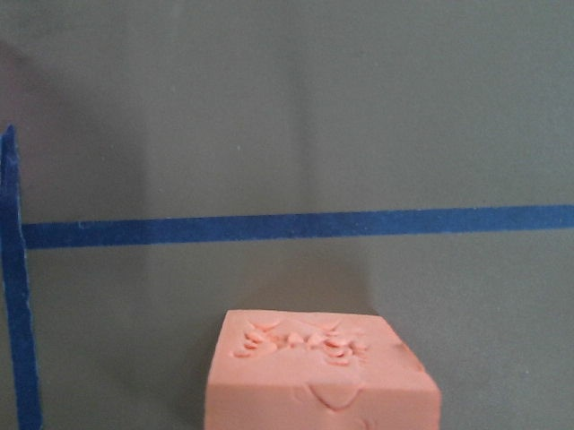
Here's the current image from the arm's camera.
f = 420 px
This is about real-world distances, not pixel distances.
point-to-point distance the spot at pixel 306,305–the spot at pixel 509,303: 84mm
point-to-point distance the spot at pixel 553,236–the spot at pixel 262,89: 130mm
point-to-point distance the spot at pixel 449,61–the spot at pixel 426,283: 87mm
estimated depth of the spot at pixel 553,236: 168mm
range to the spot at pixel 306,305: 166mm
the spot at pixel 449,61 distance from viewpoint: 158mm
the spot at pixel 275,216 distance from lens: 161mm
